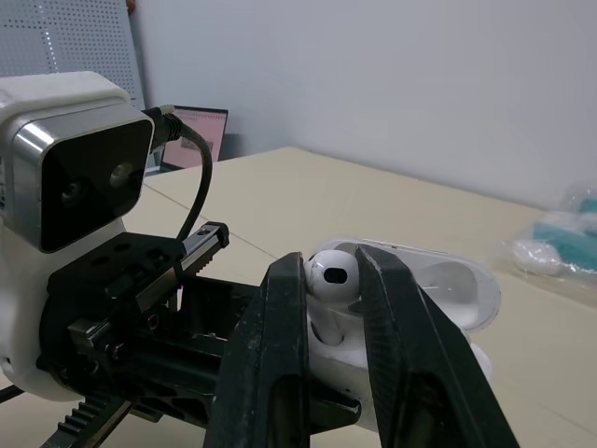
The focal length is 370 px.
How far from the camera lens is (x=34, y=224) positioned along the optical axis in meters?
0.10

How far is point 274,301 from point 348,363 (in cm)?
2.9

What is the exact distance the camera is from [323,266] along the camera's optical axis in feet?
0.30

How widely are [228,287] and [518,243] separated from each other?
1.363 feet

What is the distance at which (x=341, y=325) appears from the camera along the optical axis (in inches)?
3.63

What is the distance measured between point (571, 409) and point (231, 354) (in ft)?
0.97

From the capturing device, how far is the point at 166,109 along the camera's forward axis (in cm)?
13.8

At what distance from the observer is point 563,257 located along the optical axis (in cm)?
41.0

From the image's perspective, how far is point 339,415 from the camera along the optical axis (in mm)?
90

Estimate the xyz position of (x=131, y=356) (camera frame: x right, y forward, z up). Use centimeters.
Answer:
(-5.3, 11.9, -4.3)

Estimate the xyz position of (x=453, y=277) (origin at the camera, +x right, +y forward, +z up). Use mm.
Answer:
(43, 100, -15)

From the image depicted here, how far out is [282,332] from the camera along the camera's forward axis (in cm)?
6.5

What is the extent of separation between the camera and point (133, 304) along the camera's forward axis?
0.12 m

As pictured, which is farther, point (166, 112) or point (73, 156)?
point (166, 112)

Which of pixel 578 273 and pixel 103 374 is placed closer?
pixel 103 374

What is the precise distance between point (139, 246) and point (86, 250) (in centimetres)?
1.8

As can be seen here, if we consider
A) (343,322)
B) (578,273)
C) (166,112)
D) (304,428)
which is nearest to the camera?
(304,428)

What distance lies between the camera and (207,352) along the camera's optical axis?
0.12 m

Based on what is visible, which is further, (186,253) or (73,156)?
(186,253)

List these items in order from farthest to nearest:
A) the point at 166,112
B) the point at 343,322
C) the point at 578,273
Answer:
the point at 578,273
the point at 166,112
the point at 343,322

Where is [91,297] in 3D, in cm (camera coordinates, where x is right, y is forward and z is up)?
(-6.5, 11.8, -2.4)

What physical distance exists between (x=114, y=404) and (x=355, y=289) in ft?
0.31
